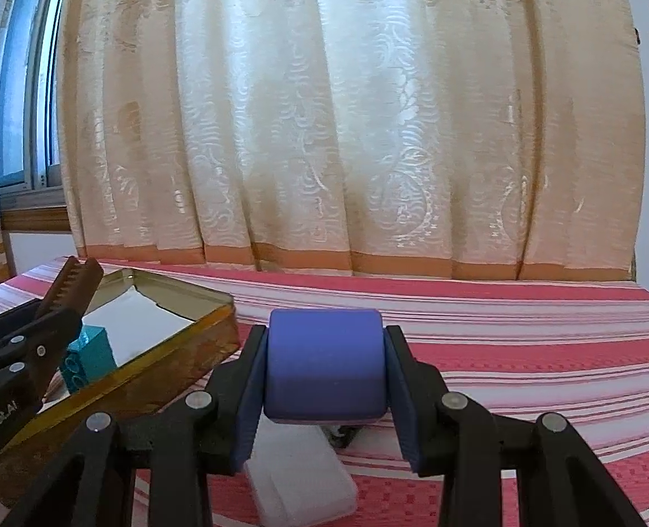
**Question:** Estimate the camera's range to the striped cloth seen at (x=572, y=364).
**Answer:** approximately 0.267 meters

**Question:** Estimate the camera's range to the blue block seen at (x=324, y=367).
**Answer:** approximately 0.106 meters

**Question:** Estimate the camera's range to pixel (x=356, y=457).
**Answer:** approximately 0.200 meters

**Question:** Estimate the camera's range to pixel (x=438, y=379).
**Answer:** approximately 0.088 meters

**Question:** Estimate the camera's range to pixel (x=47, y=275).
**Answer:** approximately 0.499 meters

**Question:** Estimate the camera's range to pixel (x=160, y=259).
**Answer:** approximately 0.572 meters

